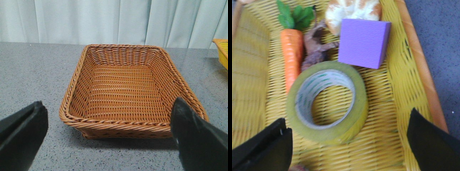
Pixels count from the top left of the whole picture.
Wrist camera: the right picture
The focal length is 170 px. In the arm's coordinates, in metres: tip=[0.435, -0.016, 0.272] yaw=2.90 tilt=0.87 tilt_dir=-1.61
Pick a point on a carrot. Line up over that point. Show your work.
Carrot: at (292, 53)
Where the gripper would land: (374, 152)
Offset right in the picture: about -0.119 m
Offset up in the picture: about 0.156 m
Picture right, in the arm's axes = (cos(yaw), sin(yaw)) = (cos(2.90), sin(2.90)) = (-0.971, 0.239)
Picture up, in the arm's axes = (-sin(yaw), cos(yaw)) = (-0.239, -0.971)
Move = offset right * picture right + offset up * picture up = -0.119 * (-0.971, 0.239) + 0.156 * (-0.239, -0.971) = (0.078, -0.180) m
Goal = tip + move = (0.435, -0.016) + (0.078, -0.180) = (0.513, -0.196) m
Length of the move = sqrt(0.078^2 + (-0.180)^2) = 0.196 m
Lined up already (within 0.02 m)? 0.196 >= 0.02, so no
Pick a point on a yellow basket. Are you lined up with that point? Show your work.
Yellow basket: at (410, 60)
Where the gripper would land: (374, 152)
Offset right in the picture: about 0.062 m
Offset up in the picture: about 0.100 m
Picture right, in the arm's axes = (cos(yaw), sin(yaw)) = (cos(2.90), sin(2.90)) = (-0.971, 0.239)
Picture up, in the arm's axes = (-sin(yaw), cos(yaw)) = (-0.239, -0.971)
Move = offset right * picture right + offset up * picture up = 0.062 * (-0.971, 0.239) + 0.100 * (-0.239, -0.971) = (-0.084, -0.082) m
Goal = tip + move = (0.435, -0.016) + (-0.084, -0.082) = (0.351, -0.098) m
Length of the move = sqrt((-0.084)^2 + (-0.082)^2) = 0.117 m
Lined up (within 0.02 m)? 0.117 >= 0.02, so no
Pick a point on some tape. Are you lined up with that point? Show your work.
Tape: at (327, 101)
Where the gripper would land: (374, 152)
Offset right in the picture: about -0.069 m
Offset up in the picture: about 0.080 m
Picture right, in the arm's axes = (cos(yaw), sin(yaw)) = (cos(2.90), sin(2.90)) = (-0.971, 0.239)
Picture up, in the arm's axes = (-sin(yaw), cos(yaw)) = (-0.239, -0.971)
Move = offset right * picture right + offset up * picture up = -0.069 * (-0.971, 0.239) + 0.080 * (-0.239, -0.971) = (0.048, -0.094) m
Goal = tip + move = (0.435, -0.016) + (0.048, -0.094) = (0.483, -0.110) m
Length of the move = sqrt(0.048^2 + (-0.094)^2) = 0.106 m
Lined up (within 0.02 m)? 0.106 >= 0.02, so no
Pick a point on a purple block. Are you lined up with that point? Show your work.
Purple block: at (364, 42)
Where the gripper would land: (374, 152)
Offset right in the picture: about 0.007 m (as if seen from straight overhead; perspective puts the point's pixel left of the landing spot)
Offset up in the picture: about 0.130 m
Picture right, in the arm's axes = (cos(yaw), sin(yaw)) = (cos(2.90), sin(2.90)) = (-0.971, 0.239)
Picture up, in the arm's axes = (-sin(yaw), cos(yaw)) = (-0.239, -0.971)
Move = offset right * picture right + offset up * picture up = 0.007 * (-0.971, 0.239) + 0.130 * (-0.239, -0.971) = (-0.038, -0.125) m
Goal = tip + move = (0.435, -0.016) + (-0.038, -0.125) = (0.397, -0.141) m
Length of the move = sqrt((-0.038)^2 + (-0.125)^2) = 0.131 m
Lined up (within 0.02 m)? 0.131 >= 0.02, so no
